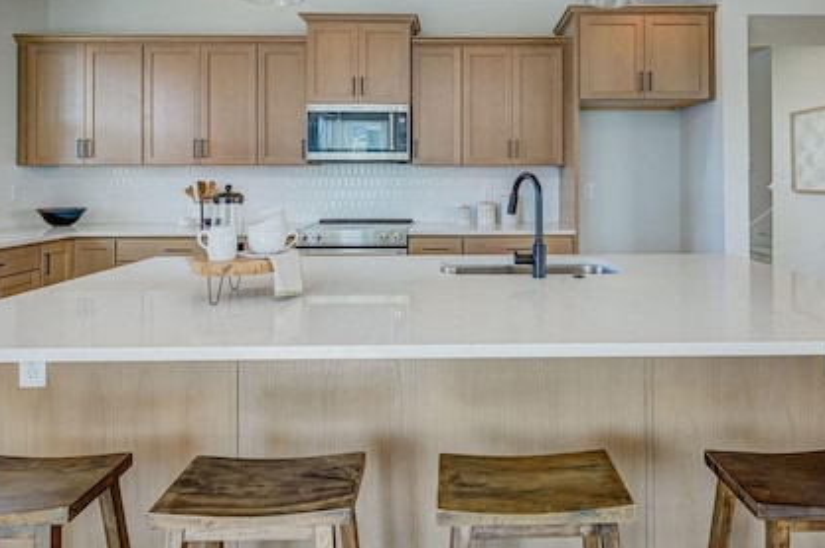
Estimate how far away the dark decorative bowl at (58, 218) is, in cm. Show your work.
Opposite edges: (36, 211), (86, 210)
Actual size ~ 35.8 cm
Apparent size = sqrt((86 - 36)**2 + (211 - 210)**2) = 50 px
Focal length ~ 590 px
Depth = focal length * actual size / apparent size = 590 * 35.8 / 50 = 422.4 cm
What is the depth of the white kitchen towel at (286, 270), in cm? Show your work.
Opposite edges: (284, 250), (290, 298)
Actual size ~ 13.2 cm
Apparent size = sqrt((290 - 284)**2 + (298 - 250)**2) = 48 px
Depth = focal length * actual size / apparent size = 590 * 13.2 / 48 = 162.2 cm
